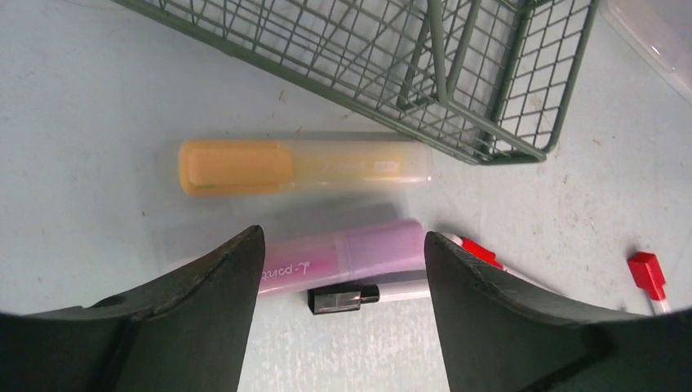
Input: If a robot asked for the item further right, in the camera's view, chose wrongly, which did it take, the yellow highlighter at x=224, y=167 or the red-capped marker at x=642, y=263? Return JSON.
Output: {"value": "the yellow highlighter"}
Input: Which way should the camera pan to bring the red-capped marker at x=642, y=263 to the centre of the view, left or right? Return JSON.
Output: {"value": "right"}
Input: Subtracting the camera distance of the red-capped marker at x=642, y=263 from that of the purple highlighter at x=316, y=261, is the result positive or negative? Return JSON.
Output: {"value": "negative"}
Input: If you covered the right half of this photo with your hand, would most of the yellow highlighter at x=224, y=167 still be visible? Return JSON.
Output: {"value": "yes"}
Input: If they were exactly equal in size, which would fill less of the frame: the red-capped marker at x=642, y=263 or the yellow highlighter at x=224, y=167? Return JSON.
Output: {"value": "the red-capped marker"}
